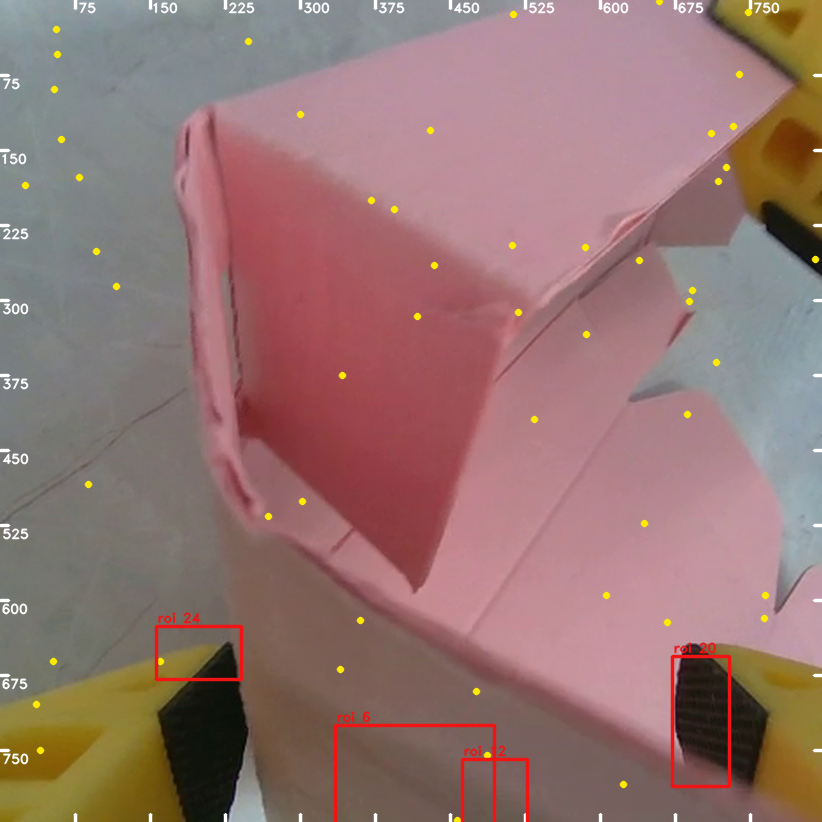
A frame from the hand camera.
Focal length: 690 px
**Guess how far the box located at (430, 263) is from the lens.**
5.8 cm.

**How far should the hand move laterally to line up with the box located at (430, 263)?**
Left 0.3 cm.

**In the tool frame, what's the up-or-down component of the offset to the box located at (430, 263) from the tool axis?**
Up 5.9 cm.

